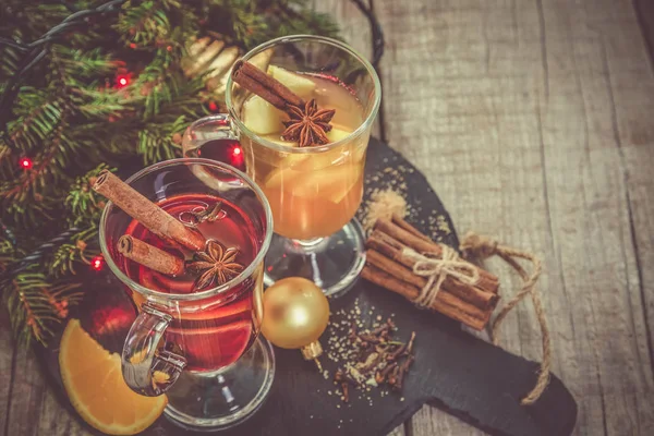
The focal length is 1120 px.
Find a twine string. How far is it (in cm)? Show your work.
Location: (527, 289)
Edges: (485, 237), (546, 385)
Span in the image = √((546 - 485)² + (385 - 237)²) = 160 px
Actual span ≈ 9.0 cm
Depth = focal length · actual span / span in the image = 1120 · 9.0 / 160 = 63.0 cm
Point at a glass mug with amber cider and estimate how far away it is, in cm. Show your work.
Location: (297, 161)
Edges: (288, 37), (325, 292)
Span in the image = √((325 - 288)² + (292 - 37)²) = 258 px
Actual span ≈ 13.3 cm
Depth = focal length · actual span / span in the image = 1120 · 13.3 / 258 = 57.7 cm
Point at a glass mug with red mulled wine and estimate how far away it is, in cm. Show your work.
Location: (192, 288)
Edges: (172, 161), (214, 427)
Span in the image = √((214 - 172)² + (427 - 161)²) = 269 px
Actual span ≈ 12.8 cm
Depth = focal length · actual span / span in the image = 1120 · 12.8 / 269 = 53.3 cm
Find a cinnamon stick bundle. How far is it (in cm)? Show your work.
Location: (411, 283)
Edges: (368, 239), (492, 313)
Span in the image = √((492 - 368)² + (313 - 239)²) = 144 px
Actual span ≈ 7.9 cm
Depth = focal length · actual span / span in the image = 1120 · 7.9 / 144 = 61.4 cm
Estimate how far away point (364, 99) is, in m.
0.577
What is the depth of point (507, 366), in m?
0.604
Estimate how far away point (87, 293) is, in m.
0.615
